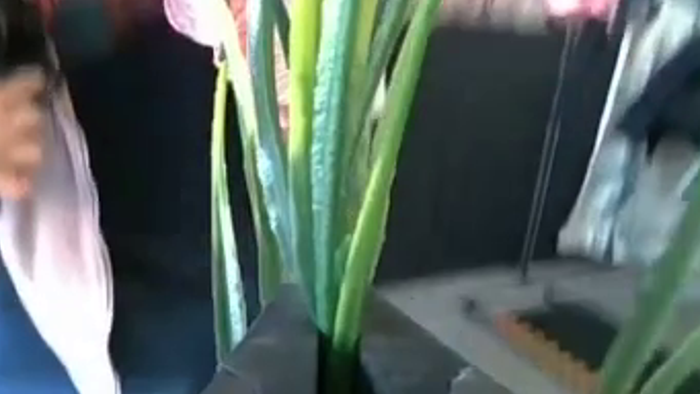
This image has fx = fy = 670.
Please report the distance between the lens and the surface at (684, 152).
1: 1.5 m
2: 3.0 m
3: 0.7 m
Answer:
2
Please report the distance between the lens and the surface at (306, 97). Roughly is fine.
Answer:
0.1 m.
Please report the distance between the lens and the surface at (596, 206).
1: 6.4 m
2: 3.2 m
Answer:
2
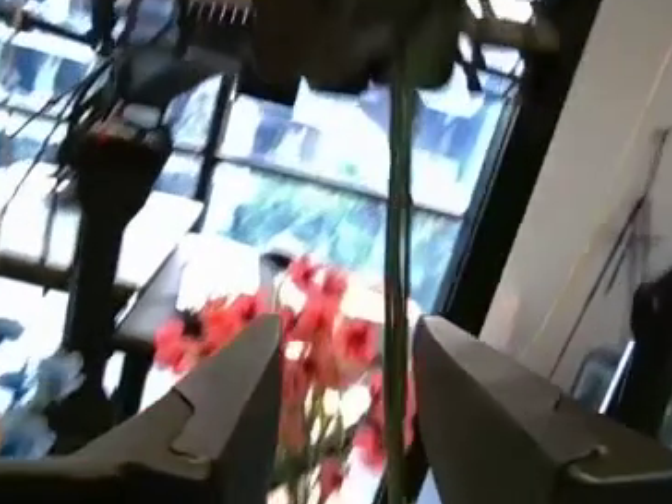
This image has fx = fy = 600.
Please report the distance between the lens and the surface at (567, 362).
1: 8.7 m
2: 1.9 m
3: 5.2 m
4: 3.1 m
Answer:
4
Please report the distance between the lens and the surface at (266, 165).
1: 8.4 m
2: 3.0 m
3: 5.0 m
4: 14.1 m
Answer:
2
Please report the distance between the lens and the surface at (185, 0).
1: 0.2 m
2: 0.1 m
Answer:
1
